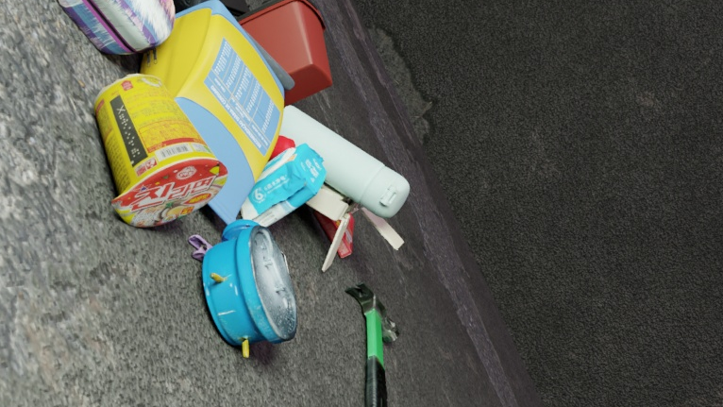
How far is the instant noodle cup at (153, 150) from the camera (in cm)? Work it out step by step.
Edge pixels: (100, 92), (190, 213)
Physical span parallel to the image plane ≈ 13.4 cm
Span in the image = √((190 − 100)² + (213 − 92)²) = 151 px
Focal length ≈ 870 px
Distance = focal length × physical span ÷ span in the image = 870 × 13.4 ÷ 151 = 77.2 cm
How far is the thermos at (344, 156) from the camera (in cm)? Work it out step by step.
Edge pixels: (280, 126), (403, 204)
Physical span parallel to the image plane ≈ 20.1 cm
Span in the image = √((403 − 280)² + (204 − 126)²) = 146 px
Distance = focal length × physical span ÷ span in the image = 870 × 20.1 ÷ 146 = 119.8 cm
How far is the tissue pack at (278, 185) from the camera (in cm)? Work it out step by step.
Edge pixels: (242, 218), (318, 154)
Physical span parallel to the image plane ≈ 12.4 cm
Span in the image = √((318 − 242)² + (218 − 154)²) = 99 px
Distance = focal length × physical span ÷ span in the image = 870 × 12.4 ÷ 99 = 109.0 cm
